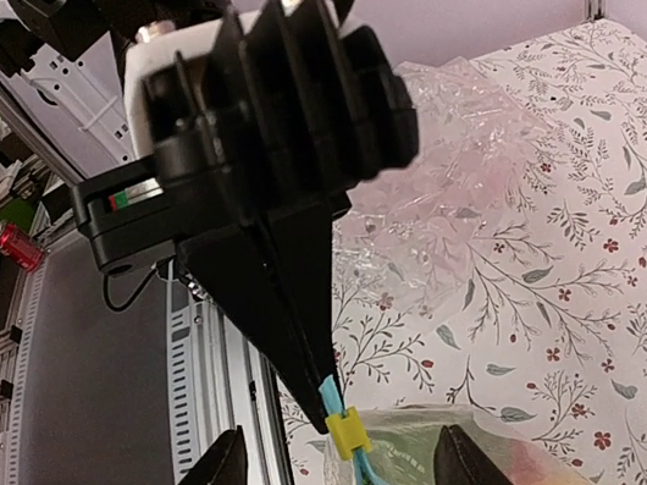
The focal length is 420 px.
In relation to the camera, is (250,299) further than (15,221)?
No

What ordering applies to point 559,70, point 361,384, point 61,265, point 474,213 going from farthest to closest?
1. point 61,265
2. point 559,70
3. point 474,213
4. point 361,384

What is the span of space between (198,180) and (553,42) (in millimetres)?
727

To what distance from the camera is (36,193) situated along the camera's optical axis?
3.404 ft

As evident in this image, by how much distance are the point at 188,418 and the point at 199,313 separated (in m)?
0.134

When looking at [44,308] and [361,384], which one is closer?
[361,384]

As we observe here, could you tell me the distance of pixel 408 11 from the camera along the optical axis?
575 mm

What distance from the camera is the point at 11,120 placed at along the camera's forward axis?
1.766 feet

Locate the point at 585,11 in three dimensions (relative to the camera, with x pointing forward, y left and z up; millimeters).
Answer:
(606, -505, 445)

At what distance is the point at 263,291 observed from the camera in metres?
0.118

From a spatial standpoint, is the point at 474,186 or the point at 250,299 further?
the point at 474,186

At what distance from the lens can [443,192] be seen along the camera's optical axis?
471 mm

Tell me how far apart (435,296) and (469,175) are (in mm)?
159

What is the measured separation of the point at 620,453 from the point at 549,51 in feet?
1.903

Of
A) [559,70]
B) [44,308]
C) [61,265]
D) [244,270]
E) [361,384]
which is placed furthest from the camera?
[61,265]

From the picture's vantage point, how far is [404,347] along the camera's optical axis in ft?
1.279

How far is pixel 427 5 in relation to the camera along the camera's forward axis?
1.879 ft

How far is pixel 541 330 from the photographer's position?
0.347 m

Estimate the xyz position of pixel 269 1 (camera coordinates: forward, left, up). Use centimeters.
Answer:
(4.3, 0.7, 2.8)

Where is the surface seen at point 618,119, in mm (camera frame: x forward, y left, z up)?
(437, -389, 162)

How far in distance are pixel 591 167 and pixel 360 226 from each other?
29.0cm

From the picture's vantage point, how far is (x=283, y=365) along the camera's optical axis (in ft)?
0.404
